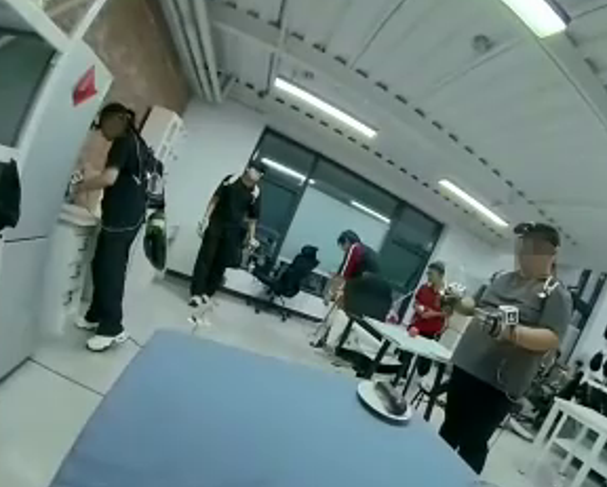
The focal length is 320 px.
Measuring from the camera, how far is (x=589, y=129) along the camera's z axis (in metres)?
1.947

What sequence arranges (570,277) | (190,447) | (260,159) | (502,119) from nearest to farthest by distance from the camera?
(190,447)
(502,119)
(570,277)
(260,159)

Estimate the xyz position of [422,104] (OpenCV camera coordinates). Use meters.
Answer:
(1.104, -1.487, 3.199)

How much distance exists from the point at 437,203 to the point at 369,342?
333.3 cm

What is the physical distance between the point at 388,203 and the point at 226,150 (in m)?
2.536

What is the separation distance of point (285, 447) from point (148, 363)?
272 millimetres

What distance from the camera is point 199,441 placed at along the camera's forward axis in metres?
0.354

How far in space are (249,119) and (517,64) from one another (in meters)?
3.819

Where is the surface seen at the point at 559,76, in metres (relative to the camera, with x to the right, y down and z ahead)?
(1.591, -1.321, 1.765)

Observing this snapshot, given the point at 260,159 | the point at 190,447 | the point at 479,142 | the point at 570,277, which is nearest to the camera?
the point at 190,447

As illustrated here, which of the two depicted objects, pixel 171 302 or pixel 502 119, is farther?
pixel 171 302

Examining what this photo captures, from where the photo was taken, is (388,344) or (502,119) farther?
(502,119)

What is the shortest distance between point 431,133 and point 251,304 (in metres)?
3.290

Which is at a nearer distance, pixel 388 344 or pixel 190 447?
pixel 190 447

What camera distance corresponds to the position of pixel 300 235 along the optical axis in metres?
5.148

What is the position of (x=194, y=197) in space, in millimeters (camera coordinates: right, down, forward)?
(-1539, -683, 4924)

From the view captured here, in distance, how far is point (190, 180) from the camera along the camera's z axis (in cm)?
490.4

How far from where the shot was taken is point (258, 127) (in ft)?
16.683

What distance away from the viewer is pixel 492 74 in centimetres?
222.8

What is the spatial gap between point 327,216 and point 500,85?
3.220 meters

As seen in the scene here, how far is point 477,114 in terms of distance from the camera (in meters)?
2.820

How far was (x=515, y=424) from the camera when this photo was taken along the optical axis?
2.689 meters

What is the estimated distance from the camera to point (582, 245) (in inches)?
137.16
